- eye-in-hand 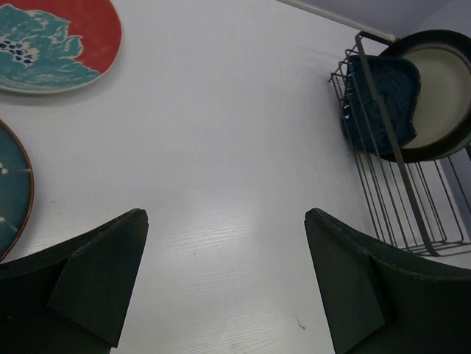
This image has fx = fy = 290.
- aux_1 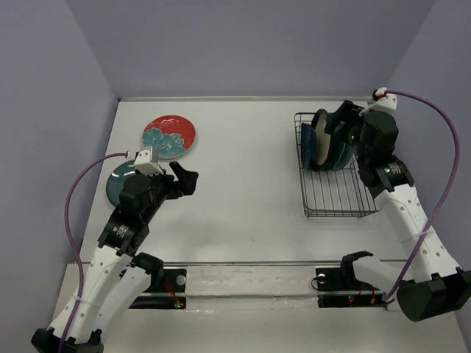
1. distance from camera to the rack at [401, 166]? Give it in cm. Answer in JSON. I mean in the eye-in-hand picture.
{"value_cm": 44.1}
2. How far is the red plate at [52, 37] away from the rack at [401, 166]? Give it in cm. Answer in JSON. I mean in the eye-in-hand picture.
{"value_cm": 51.6}
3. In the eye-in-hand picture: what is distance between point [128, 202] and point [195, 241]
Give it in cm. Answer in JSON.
{"value_cm": 9.4}
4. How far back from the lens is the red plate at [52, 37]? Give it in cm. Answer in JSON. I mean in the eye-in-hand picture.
{"value_cm": 35.5}
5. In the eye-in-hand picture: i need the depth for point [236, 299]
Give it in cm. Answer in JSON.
{"value_cm": 35.9}
